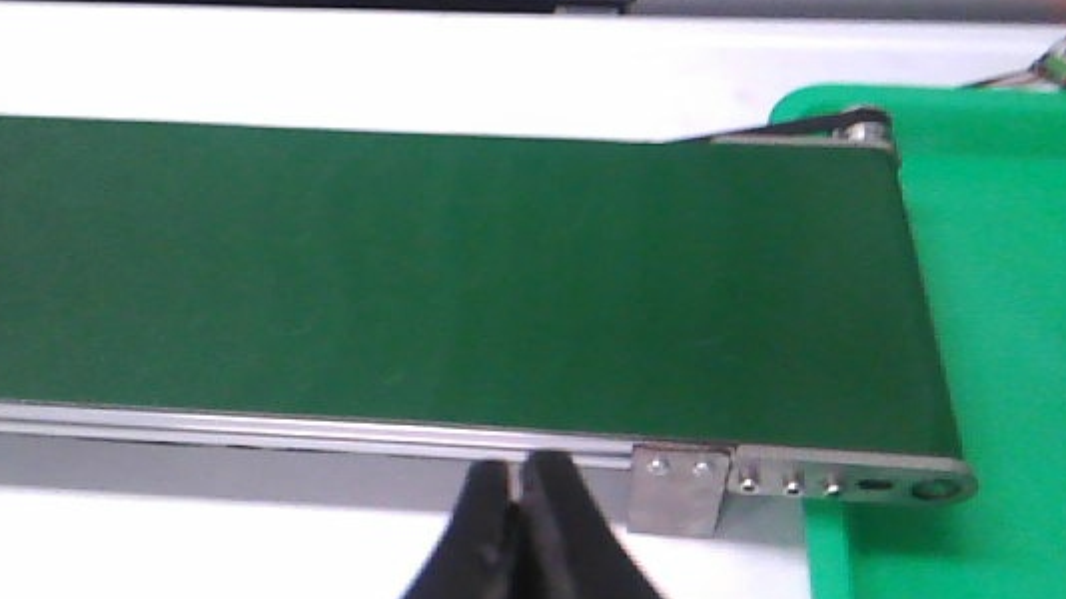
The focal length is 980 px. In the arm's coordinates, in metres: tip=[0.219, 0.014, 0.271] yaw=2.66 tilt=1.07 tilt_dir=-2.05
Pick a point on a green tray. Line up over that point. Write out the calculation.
Green tray: pixel (1017, 408)
Where the gripper would land: below the picture
Gap right in the picture ≈ 0.206 m
Gap up in the picture ≈ 0.174 m
Picture right, in the arm's axes = (cos(yaw), sin(yaw)) = (cos(2.66), sin(2.66)) = (-0.886, 0.463)
Picture up, in the arm's axes = (-sin(yaw), cos(yaw)) = (-0.463, -0.886)
Move = gap right × picture right + gap up × picture up = 0.206 × (-0.886, 0.463) + 0.174 × (-0.463, -0.886) = (-0.263, -0.059) m
New position = tip + move = (0.219, 0.014) + (-0.263, -0.059) = (-0.044, -0.045) m
Length of the move = √((-0.263)² + (-0.059)²) = 0.270 m
Lined up before the move (within 0.02 m)? 0.270 ≥ 0.02, so no
